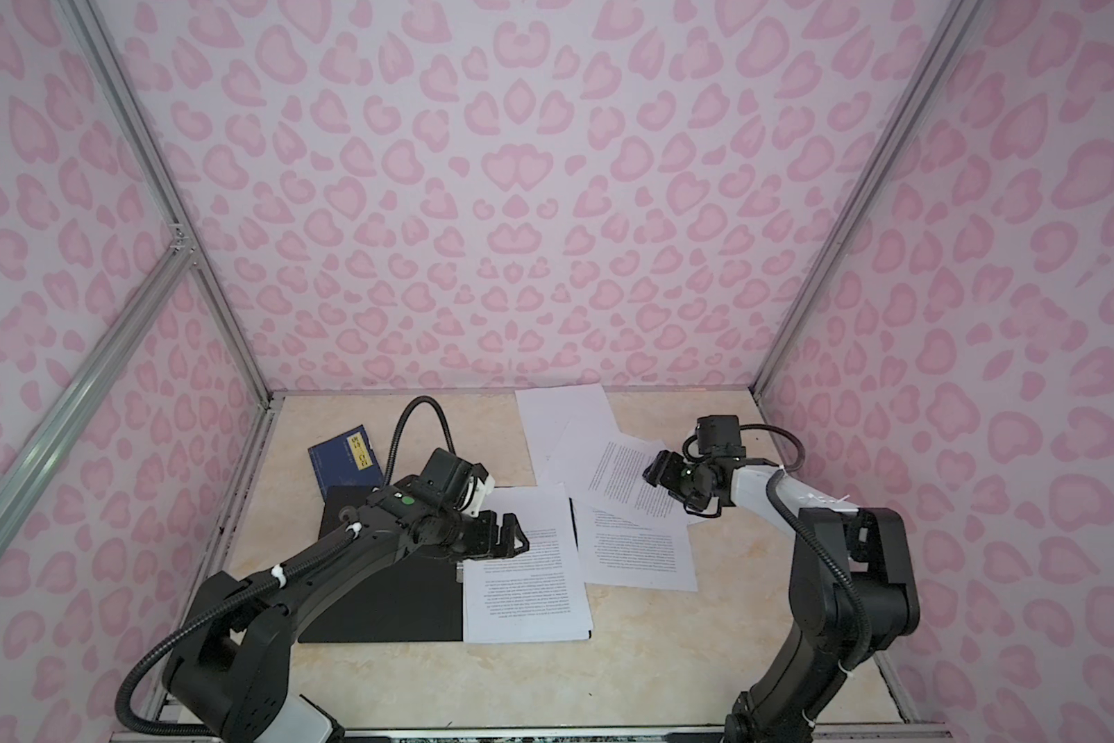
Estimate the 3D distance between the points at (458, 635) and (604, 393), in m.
0.655
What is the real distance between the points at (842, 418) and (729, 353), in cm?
27.4
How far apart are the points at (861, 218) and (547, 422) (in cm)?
67.8
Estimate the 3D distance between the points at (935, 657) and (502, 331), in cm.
93.5
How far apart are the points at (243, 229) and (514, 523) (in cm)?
73.5
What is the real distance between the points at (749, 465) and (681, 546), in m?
0.307
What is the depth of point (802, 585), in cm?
53.3
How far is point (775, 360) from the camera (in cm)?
118.4
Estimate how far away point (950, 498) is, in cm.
78.1
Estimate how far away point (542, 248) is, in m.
0.995
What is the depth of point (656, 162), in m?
0.880
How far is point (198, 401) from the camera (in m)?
1.028
